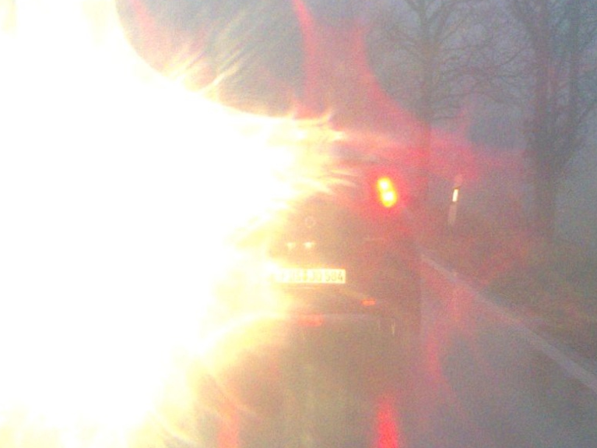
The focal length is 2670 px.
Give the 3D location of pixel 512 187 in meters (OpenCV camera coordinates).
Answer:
(3.29, -0.56, 41.01)

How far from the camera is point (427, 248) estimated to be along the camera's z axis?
18.7m

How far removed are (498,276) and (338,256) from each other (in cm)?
113

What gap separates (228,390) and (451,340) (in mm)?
1599

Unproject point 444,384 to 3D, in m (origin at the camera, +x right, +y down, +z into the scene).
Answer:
(1.03, 1.12, 18.81)

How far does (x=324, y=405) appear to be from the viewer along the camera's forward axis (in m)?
18.7

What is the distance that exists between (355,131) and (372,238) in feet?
2.52

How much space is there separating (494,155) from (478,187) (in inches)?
21.3

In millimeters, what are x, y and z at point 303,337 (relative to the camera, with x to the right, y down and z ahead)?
(34, 791, 18721)

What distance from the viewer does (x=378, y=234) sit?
61.3 feet

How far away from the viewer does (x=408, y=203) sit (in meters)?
18.9

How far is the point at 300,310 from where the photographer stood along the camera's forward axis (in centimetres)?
1871

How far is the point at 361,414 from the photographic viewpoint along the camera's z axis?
18690mm

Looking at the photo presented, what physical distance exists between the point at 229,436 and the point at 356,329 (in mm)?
1174

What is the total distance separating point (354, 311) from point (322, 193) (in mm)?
854

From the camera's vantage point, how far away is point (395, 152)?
18.9 meters

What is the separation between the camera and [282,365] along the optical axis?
18.7 m

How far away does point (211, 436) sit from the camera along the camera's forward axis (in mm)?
18822
